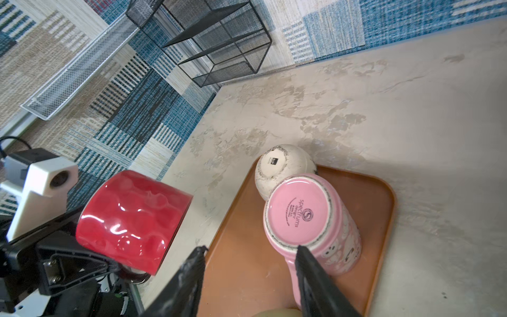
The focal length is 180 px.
Looking at this frame, should the TCP go left to align with the upside-down pink mug near x=301, y=214? Answer yes or no.
=> No
How far must you still advance to be level with the upside-down pink mug near x=301, y=214?
=> 7.7cm
